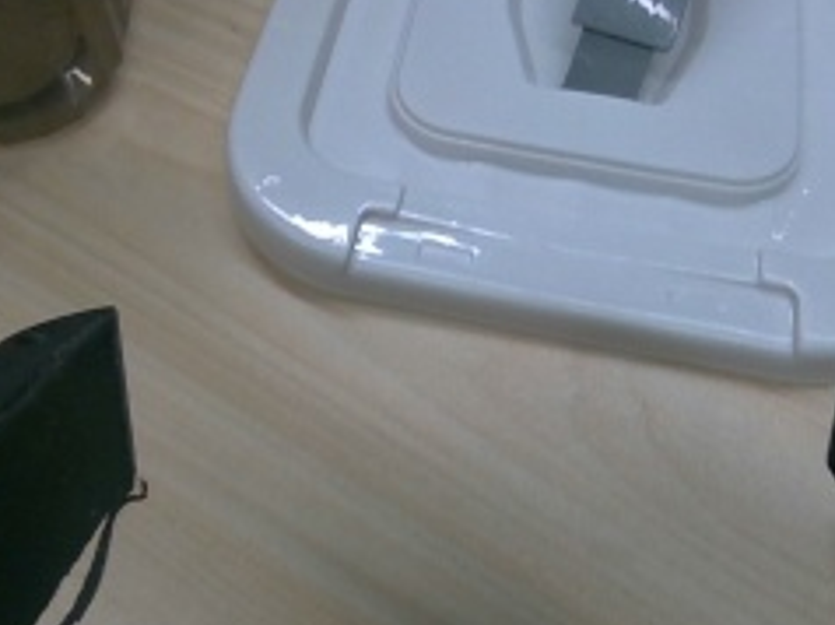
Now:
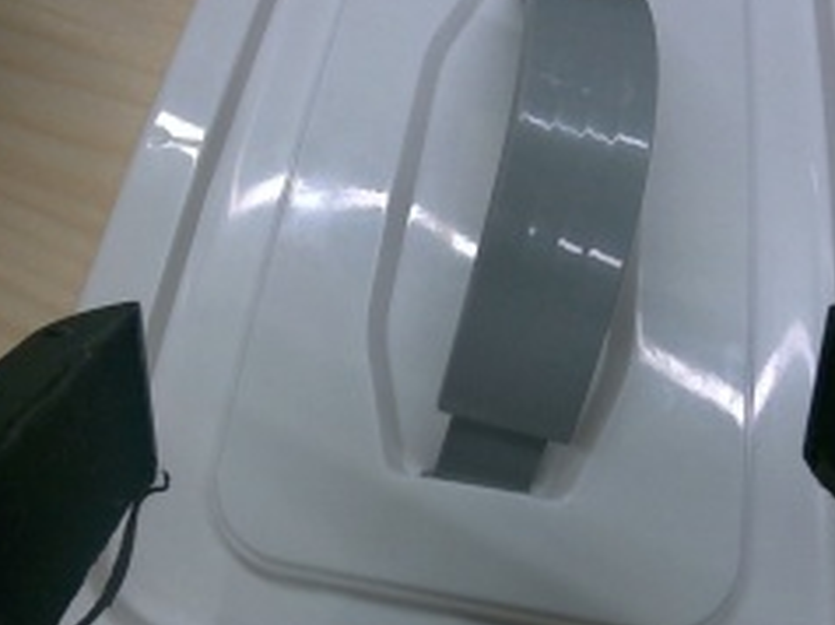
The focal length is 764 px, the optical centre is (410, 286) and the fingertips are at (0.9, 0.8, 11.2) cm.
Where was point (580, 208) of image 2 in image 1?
out of view
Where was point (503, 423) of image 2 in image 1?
[621, 32]
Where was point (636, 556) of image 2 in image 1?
[718, 141]
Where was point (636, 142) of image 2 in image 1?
out of view
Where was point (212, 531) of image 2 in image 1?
[392, 122]
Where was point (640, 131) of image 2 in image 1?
out of view
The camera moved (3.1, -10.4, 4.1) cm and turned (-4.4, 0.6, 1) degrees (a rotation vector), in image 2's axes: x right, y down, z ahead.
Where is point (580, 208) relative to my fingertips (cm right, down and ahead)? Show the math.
Same point in image 1: out of view, so can't triangulate
Depth ≈ 12.5 cm
Right of the camera = (x − centre x) × depth ÷ focal length = (580 − 410) × 12.5 ÷ 764 = 2.8 cm
Down from the camera = (y − centre y) × depth ÷ focal length = (208 − 286) × 12.5 ÷ 764 = -1.3 cm
From the fingertips = (right, down, depth) − fingertips = (2.8, -1.3, 12.5) − (0.9, 0.8, 11.2) = (1.9, -2.1, 1.3) cm
If I closed now, would that point be between the fingertips? no
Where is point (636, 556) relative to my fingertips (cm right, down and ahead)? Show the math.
Same point in image 1: (718, 141)
Lens distortion: small
Without the rotation = (718, 141) rotated by (4.4, -0.6, -1) degrees = (711, 75)
Parallax in y = 75 − 556 = -481 px
Pixels from centre = 75 − 286 = -211 px
Depth = (focal length × move down − pixels from centre × move ahead) ÷ parallax = (764 × (-10.4) − (-211) × 4.1) ÷ (-481) = (-7945.6 − (-865.1)) ÷ (-481) = -7080.5 ÷ (-481) = 14.7 cm
Right of the camera = (x − centre x) × depth ÷ focal length = (636 − 410) × 14.7 ÷ 764 = 4.3 cm
Down from the camera = (y − centre y) × depth ÷ focal length = (556 − 286) × 14.7 ÷ 764 = 5.2 cm
From the fingertips = (right, down, depth) − fingertips = (4.3, 5.2, 14.7) − (0.9, 0.8, 11.2) = (3.4, 4.4, 3.5) cm
If I closed now, would that point be between the fingertips? no
